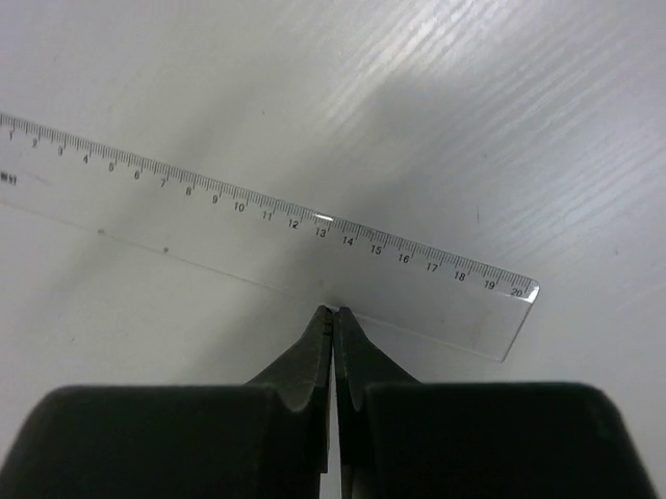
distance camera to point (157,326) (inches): 6.5
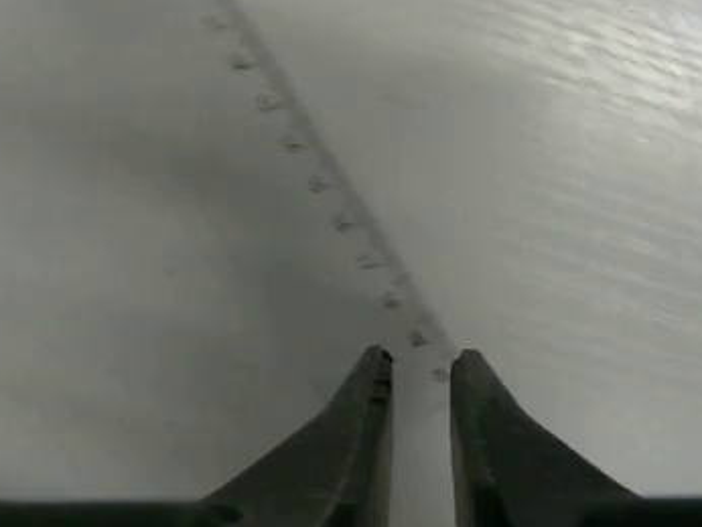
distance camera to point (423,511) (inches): 7.2
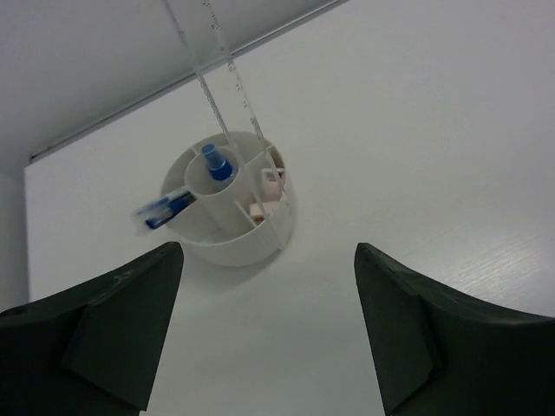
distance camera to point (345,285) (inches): 15.0
